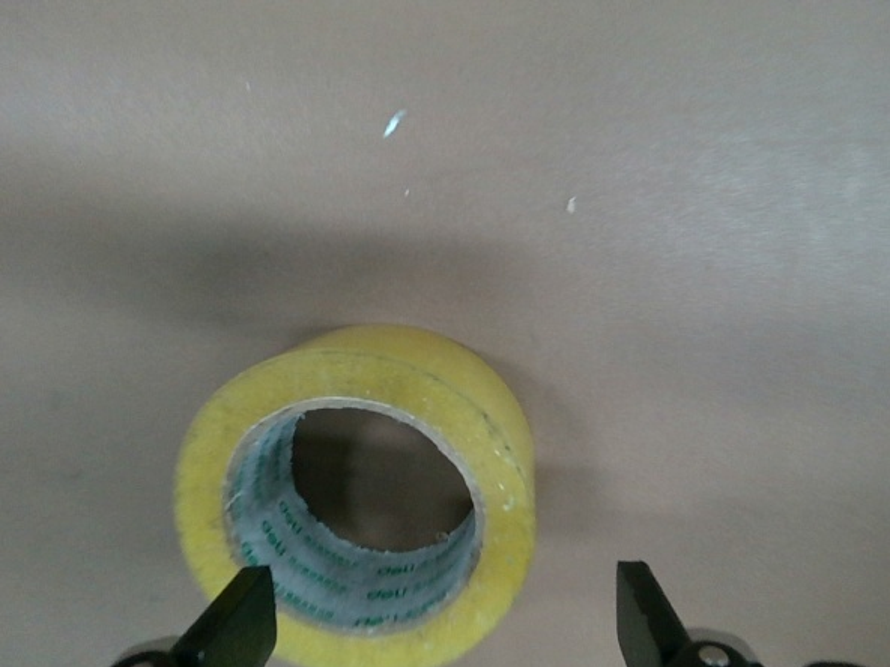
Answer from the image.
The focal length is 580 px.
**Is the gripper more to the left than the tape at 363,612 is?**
no

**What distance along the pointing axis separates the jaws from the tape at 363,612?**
2.1 cm ahead.

